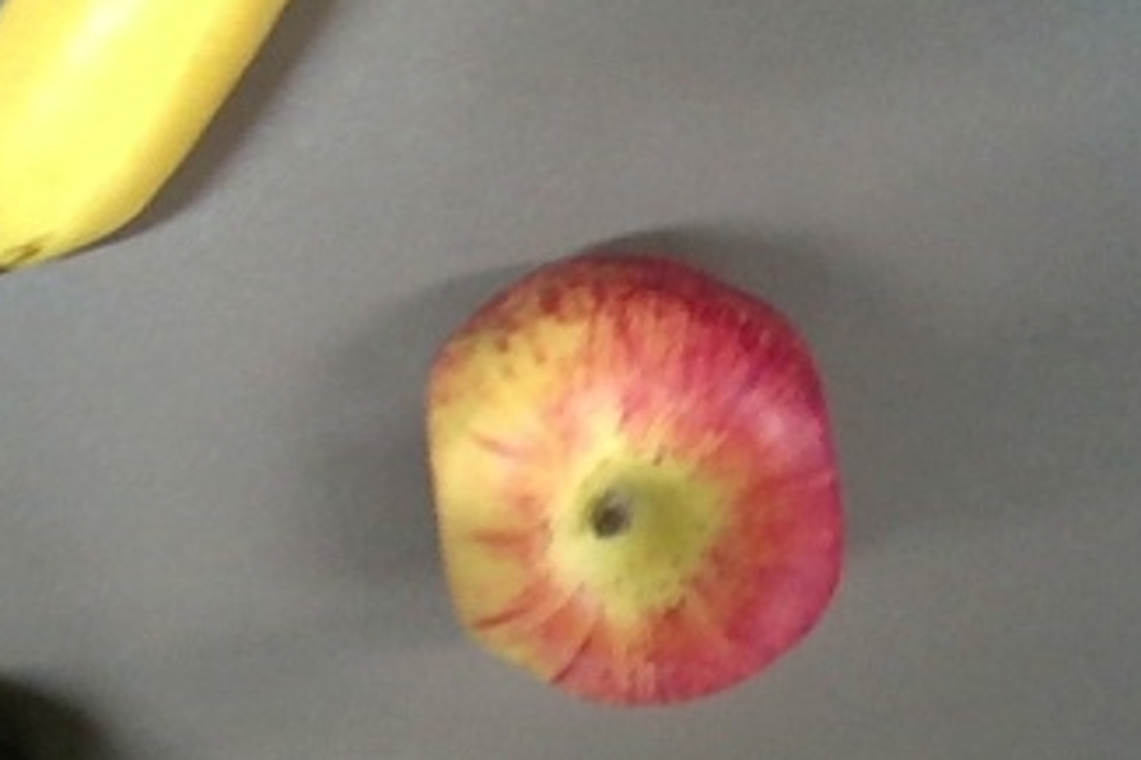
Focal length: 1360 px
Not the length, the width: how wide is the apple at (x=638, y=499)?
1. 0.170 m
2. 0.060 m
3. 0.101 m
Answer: 2. 0.060 m
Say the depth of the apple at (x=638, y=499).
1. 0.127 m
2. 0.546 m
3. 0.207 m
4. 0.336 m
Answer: 3. 0.207 m
